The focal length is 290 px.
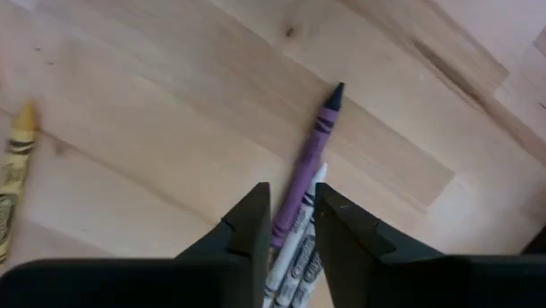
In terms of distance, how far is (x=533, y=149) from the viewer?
0.172 metres

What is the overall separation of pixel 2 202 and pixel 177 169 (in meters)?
0.080

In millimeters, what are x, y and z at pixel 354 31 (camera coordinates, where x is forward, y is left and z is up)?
(137, -38, 58)

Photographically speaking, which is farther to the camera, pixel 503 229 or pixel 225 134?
pixel 503 229

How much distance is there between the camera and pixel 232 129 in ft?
0.470

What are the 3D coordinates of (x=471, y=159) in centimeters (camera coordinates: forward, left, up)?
(16.8, -11.6, -0.3)

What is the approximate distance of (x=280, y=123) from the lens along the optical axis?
14.6 centimetres

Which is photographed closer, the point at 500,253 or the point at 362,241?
the point at 362,241

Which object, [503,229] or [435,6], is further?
[503,229]

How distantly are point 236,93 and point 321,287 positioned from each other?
0.130 metres

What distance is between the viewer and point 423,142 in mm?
161

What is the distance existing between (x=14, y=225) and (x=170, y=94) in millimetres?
99

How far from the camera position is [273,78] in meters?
0.138

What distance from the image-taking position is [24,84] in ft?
0.404

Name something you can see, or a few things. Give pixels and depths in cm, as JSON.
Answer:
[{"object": "purple crayon", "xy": [309, 156], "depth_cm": 14.7}, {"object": "yellow crayon", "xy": [8, 184], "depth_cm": 13.0}]

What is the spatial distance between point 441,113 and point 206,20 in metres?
0.130

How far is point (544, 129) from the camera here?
0.169 metres

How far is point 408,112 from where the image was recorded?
0.154 meters
